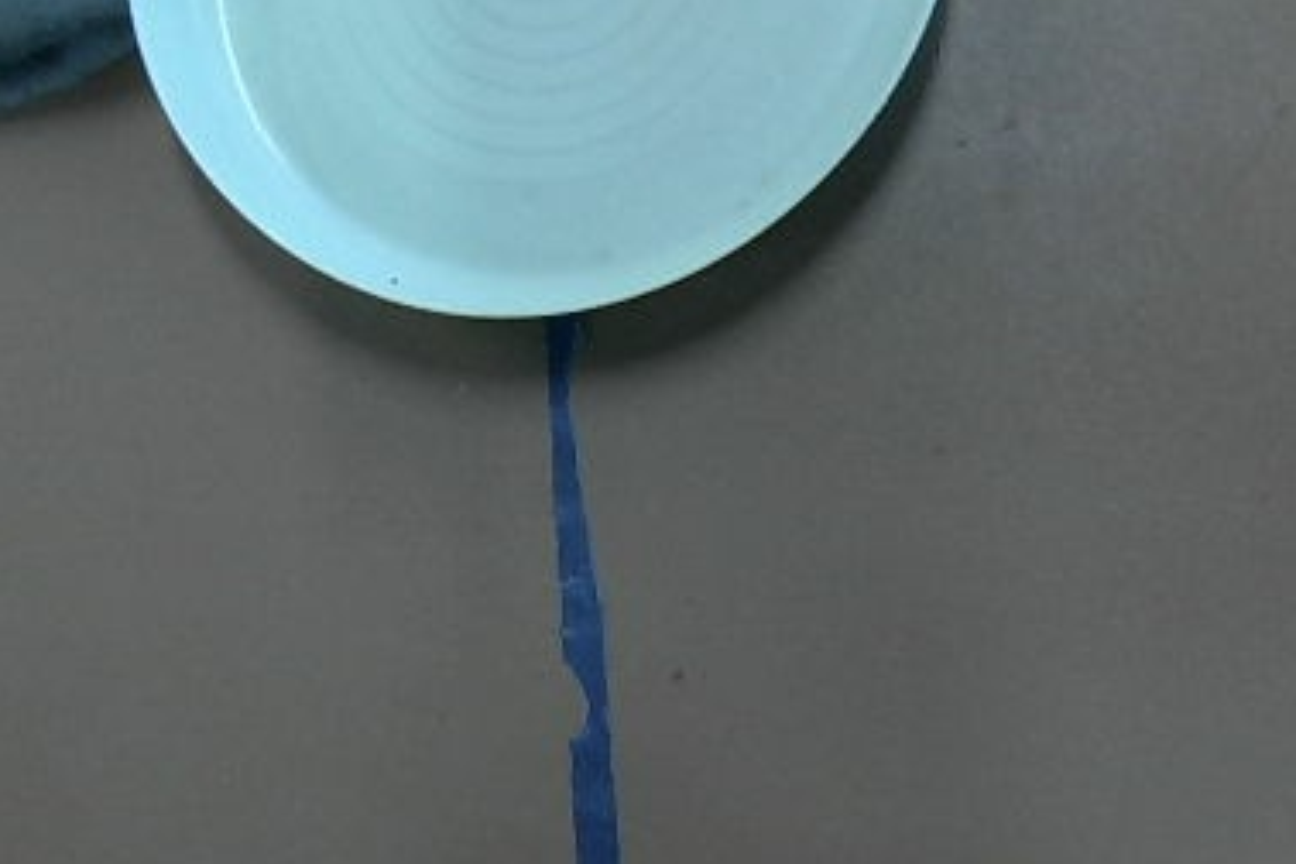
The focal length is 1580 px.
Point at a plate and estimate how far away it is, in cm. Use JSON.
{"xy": [505, 70], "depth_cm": 36.0}
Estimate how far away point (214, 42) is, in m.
0.366
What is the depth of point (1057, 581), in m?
0.339
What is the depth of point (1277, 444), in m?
0.332
